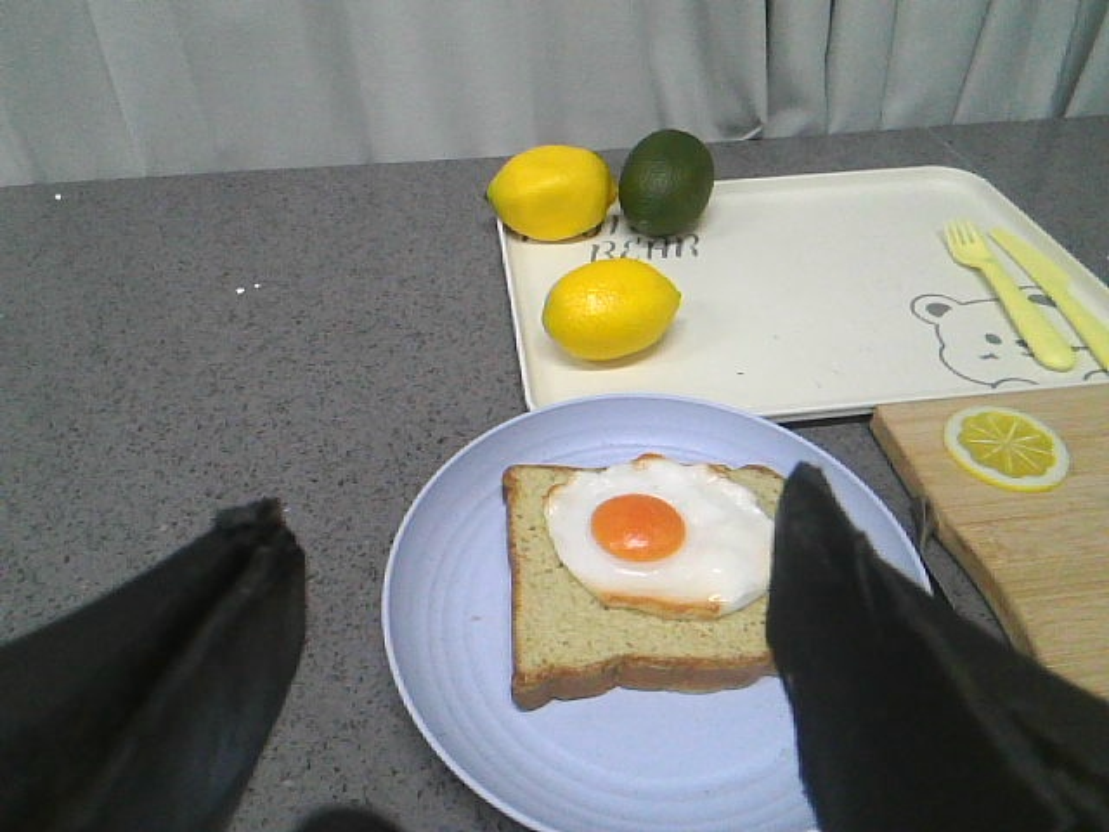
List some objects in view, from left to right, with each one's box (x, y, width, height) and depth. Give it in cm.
- light blue plate: [383, 395, 542, 437], 32.4 cm
- yellow lemon: [487, 146, 130, 95], 58.4 cm
- white tray: [499, 166, 610, 255], 56.4 cm
- bread slice: [503, 465, 280, 246], 33.8 cm
- yellow lemon: [542, 258, 139, 103], 47.7 cm
- fried egg: [544, 454, 229, 165], 36.3 cm
- wooden cutting board: [872, 383, 237, 316], 37.6 cm
- lemon slice: [944, 406, 127, 86], 42.6 cm
- yellow fork: [944, 222, 132, 149], 60.3 cm
- yellow knife: [989, 229, 120, 140], 57.9 cm

